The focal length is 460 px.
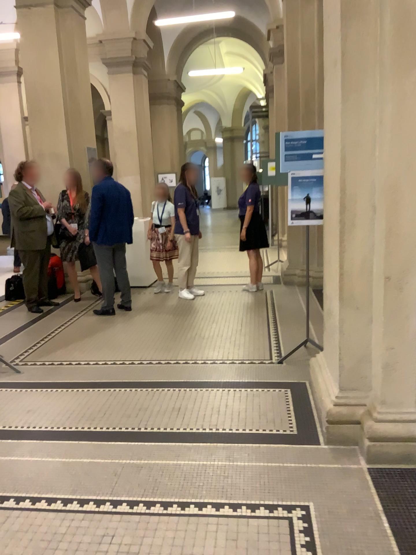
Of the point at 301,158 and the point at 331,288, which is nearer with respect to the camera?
the point at 331,288

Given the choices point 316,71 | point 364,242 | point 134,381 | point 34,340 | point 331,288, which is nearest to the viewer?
point 364,242

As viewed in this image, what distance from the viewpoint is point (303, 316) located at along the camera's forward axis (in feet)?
16.0

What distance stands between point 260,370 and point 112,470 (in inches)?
59.5

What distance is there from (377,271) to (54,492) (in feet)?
6.22

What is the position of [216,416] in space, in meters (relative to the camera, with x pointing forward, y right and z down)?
(2.92, 0.06, 0.91)

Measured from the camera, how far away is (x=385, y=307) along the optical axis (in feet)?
7.54

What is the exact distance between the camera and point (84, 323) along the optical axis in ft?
16.2

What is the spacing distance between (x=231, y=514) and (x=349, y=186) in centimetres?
166

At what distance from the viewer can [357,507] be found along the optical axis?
6.70 feet

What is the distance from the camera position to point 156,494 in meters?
2.18

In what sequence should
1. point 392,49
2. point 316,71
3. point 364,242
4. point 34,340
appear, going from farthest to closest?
point 34,340 → point 316,71 → point 364,242 → point 392,49

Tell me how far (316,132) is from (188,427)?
7.29 feet

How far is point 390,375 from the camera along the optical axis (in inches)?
92.4

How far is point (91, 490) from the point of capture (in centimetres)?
221

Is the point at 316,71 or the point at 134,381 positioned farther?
the point at 134,381

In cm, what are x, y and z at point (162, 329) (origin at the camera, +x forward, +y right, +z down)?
(466, -45, 59)

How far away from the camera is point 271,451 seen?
2512 mm

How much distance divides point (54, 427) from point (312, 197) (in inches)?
96.9

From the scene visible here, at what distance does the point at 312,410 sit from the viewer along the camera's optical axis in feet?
9.37

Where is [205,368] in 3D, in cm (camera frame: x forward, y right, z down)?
(367, -1, 77)

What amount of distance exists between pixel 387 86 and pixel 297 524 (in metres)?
1.98
